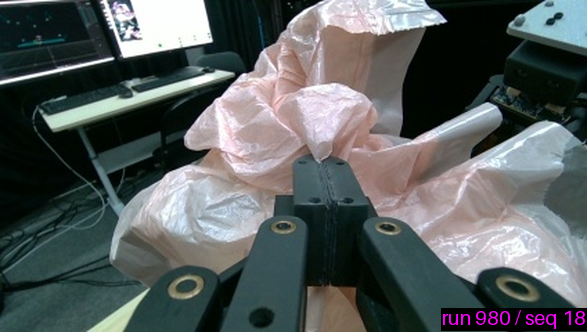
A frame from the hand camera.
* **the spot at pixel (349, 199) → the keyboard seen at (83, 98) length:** 206 cm
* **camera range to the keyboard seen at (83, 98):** 170 cm
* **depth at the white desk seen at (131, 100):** 163 cm
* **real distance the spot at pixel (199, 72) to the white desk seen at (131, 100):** 59 cm
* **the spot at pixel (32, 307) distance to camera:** 140 cm
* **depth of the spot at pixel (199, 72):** 209 cm
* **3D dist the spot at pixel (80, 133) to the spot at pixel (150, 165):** 73 cm
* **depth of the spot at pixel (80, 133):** 173 cm
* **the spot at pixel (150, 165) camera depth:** 244 cm
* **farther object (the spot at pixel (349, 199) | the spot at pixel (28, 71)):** the spot at pixel (28, 71)
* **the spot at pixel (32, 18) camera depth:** 157 cm
